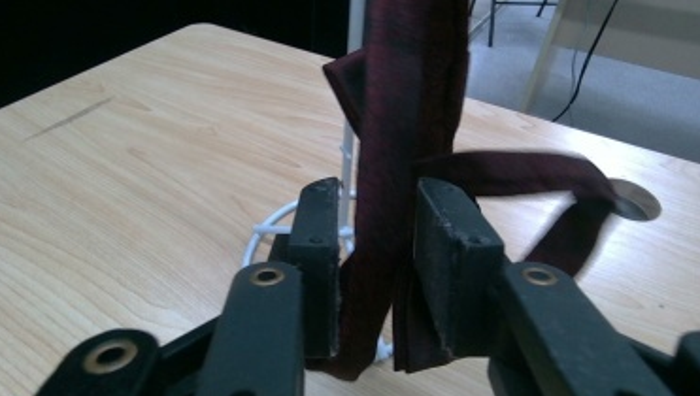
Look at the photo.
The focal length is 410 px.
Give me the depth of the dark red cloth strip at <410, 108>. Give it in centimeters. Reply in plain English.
In camera coordinates, the dark red cloth strip at <410, 108> has a depth of 9.4 cm.
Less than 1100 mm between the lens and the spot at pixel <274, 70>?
Yes
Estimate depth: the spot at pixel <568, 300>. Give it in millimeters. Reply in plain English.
Relative to the camera, the spot at pixel <568, 300> sits at a depth of 65 mm.
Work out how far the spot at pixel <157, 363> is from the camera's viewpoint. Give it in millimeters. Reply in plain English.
Seen from the camera, the spot at pixel <157, 363> lies at a depth of 59 mm.
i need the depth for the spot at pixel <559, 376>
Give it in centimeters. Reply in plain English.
Along the camera's viewing axis, the spot at pixel <559, 376> is 5.2 cm out.
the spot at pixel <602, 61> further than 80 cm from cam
Yes
